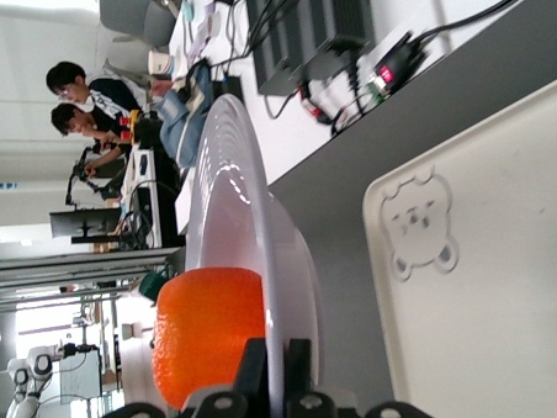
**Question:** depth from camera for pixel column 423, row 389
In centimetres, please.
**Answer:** 47.0 cm.

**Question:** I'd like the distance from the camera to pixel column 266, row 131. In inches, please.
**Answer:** 33.9 in.

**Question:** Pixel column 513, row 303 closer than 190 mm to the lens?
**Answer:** No.

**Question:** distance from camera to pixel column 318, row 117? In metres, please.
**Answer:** 0.622 m.

